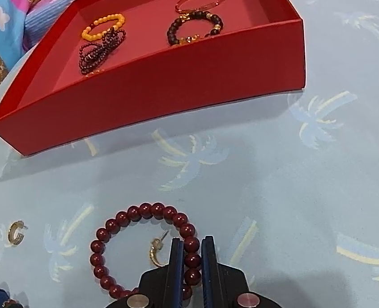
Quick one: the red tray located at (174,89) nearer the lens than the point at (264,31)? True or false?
false
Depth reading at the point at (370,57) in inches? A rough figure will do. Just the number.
6
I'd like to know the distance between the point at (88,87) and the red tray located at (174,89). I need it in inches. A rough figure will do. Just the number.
2
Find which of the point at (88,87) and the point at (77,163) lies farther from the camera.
point at (77,163)
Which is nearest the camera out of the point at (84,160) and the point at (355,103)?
point at (355,103)
